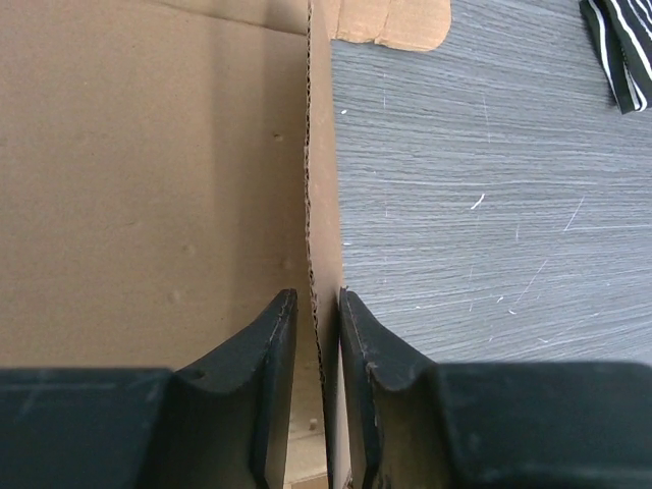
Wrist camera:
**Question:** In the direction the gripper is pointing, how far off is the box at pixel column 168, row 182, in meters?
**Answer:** The fingertips would draw level with the box at pixel column 168, row 182 after a forward move of 0.041 meters.

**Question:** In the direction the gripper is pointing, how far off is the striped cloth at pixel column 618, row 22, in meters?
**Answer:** The fingertips would draw level with the striped cloth at pixel column 618, row 22 after a forward move of 0.172 meters.

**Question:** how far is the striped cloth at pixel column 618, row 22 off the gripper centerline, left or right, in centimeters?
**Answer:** The off-center distance of the striped cloth at pixel column 618, row 22 from the gripper centerline is 17.9 centimeters right.

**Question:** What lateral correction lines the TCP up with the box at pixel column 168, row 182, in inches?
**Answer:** The TCP must translate sideways to align with the box at pixel column 168, row 182, by 2.3 inches left.

